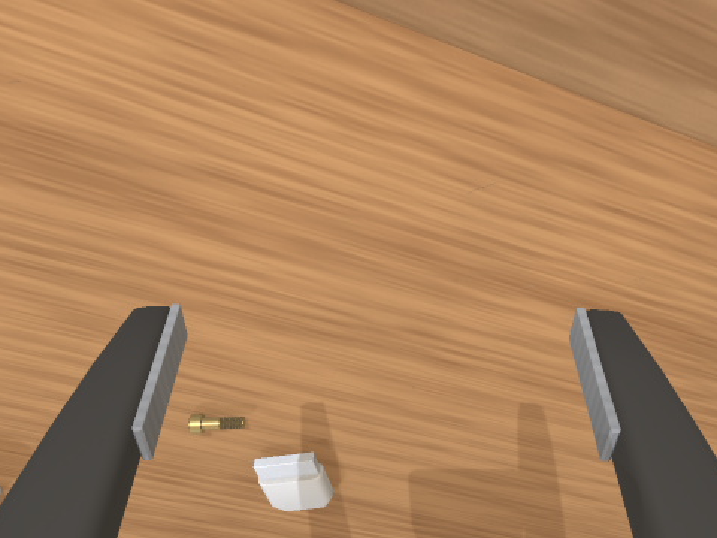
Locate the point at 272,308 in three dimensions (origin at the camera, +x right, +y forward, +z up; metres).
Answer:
(-0.030, 0.261, -0.014)

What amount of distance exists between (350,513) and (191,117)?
220mm

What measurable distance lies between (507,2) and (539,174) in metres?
0.06

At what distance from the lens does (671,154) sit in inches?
8.42

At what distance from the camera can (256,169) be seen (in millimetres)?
222

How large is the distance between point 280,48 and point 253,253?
7.3cm

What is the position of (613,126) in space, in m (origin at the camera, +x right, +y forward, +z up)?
(0.073, 0.208, 0.041)

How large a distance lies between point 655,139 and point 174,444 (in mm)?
227

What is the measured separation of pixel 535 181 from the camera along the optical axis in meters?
0.22

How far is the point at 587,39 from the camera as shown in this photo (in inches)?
7.54

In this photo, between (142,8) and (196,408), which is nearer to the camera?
(142,8)

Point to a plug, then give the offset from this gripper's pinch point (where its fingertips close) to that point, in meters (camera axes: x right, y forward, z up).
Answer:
(295, 481), offset (-0.031, 0.181, -0.082)

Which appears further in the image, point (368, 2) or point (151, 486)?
point (151, 486)

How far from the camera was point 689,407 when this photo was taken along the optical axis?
0.29 meters

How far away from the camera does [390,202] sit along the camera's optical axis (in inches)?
9.01

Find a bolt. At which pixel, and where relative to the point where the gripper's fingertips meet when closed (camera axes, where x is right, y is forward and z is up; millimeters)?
(214, 423), offset (-62, 160, -52)

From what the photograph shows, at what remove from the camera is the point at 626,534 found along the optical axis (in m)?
0.36

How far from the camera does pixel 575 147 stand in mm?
213

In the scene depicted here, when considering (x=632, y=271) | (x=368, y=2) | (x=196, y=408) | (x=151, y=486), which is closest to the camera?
(x=368, y=2)
